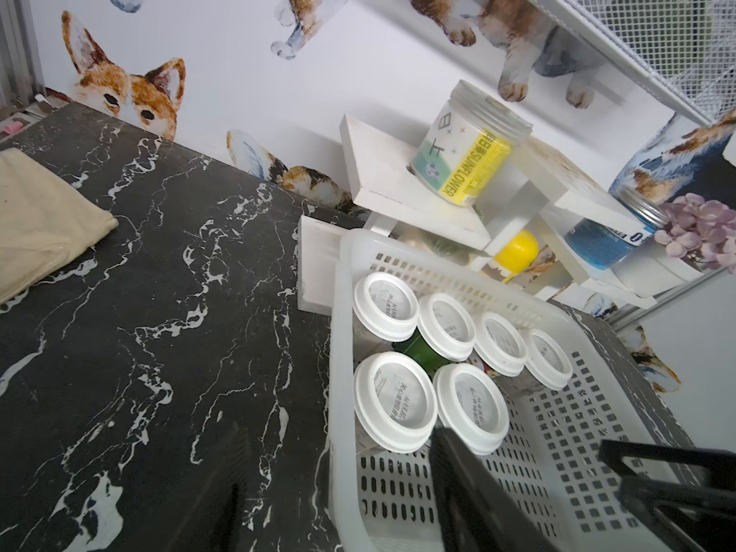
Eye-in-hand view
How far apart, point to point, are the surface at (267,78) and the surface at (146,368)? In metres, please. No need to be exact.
0.37
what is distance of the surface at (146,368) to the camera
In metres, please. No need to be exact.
0.24
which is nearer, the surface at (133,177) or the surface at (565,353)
surface at (133,177)
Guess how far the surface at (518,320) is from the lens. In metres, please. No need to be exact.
0.42
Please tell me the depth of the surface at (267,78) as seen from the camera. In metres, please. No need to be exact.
0.41
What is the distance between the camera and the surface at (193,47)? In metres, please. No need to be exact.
0.38
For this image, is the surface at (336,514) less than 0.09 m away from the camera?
No.
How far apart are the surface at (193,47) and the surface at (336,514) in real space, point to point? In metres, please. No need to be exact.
0.50
